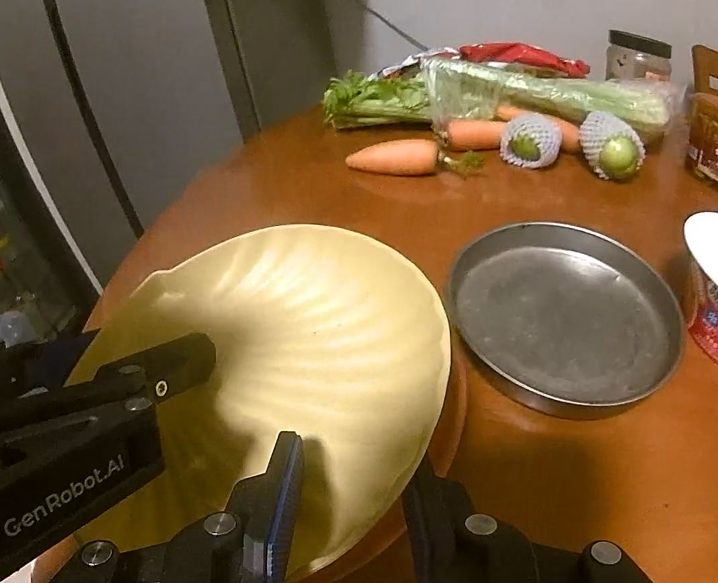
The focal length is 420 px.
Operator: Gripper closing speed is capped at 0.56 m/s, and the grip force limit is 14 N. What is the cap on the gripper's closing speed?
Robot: The gripper's closing speed is capped at 0.56 m/s.
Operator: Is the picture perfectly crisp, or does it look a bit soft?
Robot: A bit soft and grainy.
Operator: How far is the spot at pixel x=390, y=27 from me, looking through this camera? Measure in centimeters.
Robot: I'd estimate 118.0 cm.
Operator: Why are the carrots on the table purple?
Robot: They aren't purple; they're orange.
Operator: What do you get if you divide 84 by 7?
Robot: Dividing 84 by 7 gives 12.
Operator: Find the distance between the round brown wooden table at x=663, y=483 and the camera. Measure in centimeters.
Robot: Its depth is about 13.5 cm.
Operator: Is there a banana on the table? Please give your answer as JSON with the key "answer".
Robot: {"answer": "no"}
